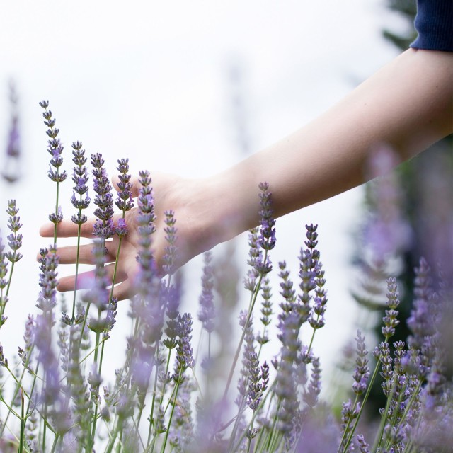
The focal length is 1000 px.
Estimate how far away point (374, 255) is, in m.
0.714
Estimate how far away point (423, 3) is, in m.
0.921
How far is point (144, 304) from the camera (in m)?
0.743
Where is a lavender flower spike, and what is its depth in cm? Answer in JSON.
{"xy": [102, 199], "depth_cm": 90.7}
